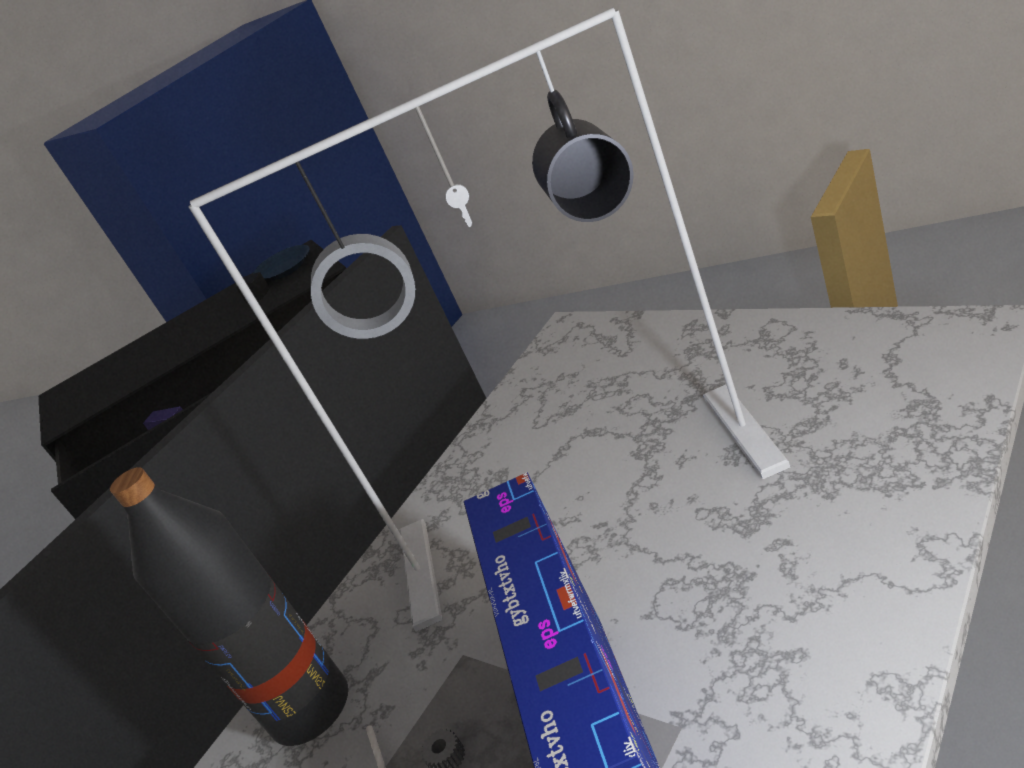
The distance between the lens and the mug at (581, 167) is eighty-five centimetres.
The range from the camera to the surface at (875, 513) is eighty-four centimetres.
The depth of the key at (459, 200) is eighty centimetres.
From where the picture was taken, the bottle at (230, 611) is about seventy-nine centimetres away.
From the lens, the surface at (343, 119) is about two hundred ninety-seven centimetres away.
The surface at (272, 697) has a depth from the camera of eighty-four centimetres.
